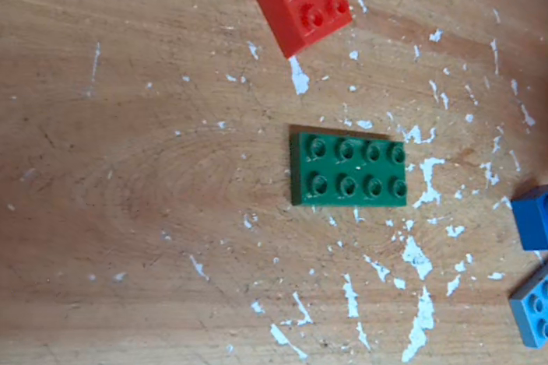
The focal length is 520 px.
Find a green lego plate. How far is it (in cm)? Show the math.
Location: (345, 169)
Edge pixels: (348, 205), (349, 133)
Size in the image = √((349 − 348)² + (205 − 133)²) = 72 px
True size ≈ 3.2 cm
Distance = focal length × true size ÷ size in the image = 520 × 3.2 ÷ 72 = 23.1 cm
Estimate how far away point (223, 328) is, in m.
0.22
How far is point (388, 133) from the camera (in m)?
0.28
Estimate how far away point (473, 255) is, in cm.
30.7
